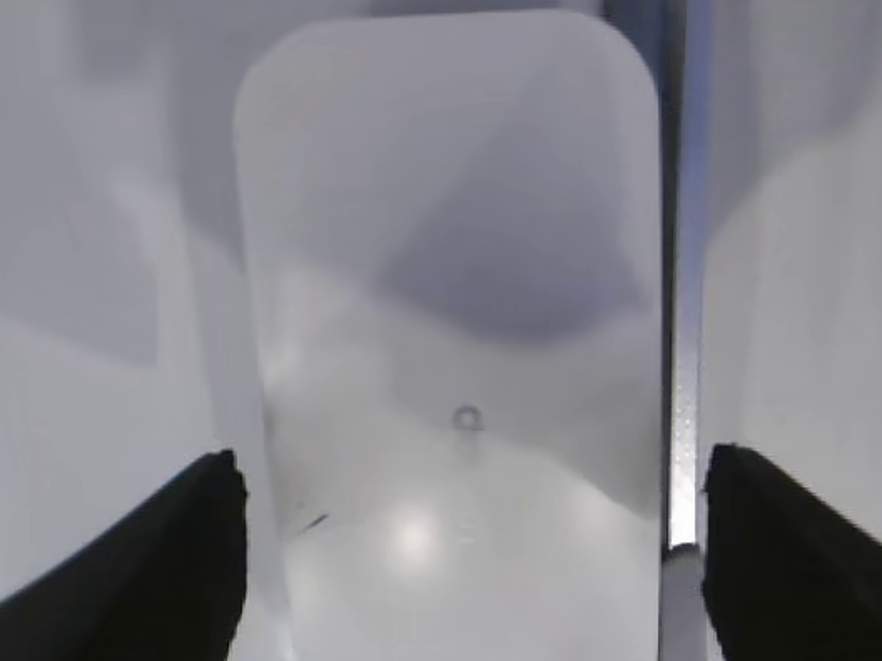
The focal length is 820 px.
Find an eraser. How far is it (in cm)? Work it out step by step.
Pixel: (453, 343)
Edge pixels: (265, 391), (659, 382)
Apparent size = √((659 - 265)² + (391 - 382)²) = 394 px
Physical size ≈ 6.2 cm
Distance from the camera = focal length · physical size / apparent size = 820 · 6.2 / 394 = 12.9 cm
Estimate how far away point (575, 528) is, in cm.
13.7
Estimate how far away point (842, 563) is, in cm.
8.6
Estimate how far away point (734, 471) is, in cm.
10.7
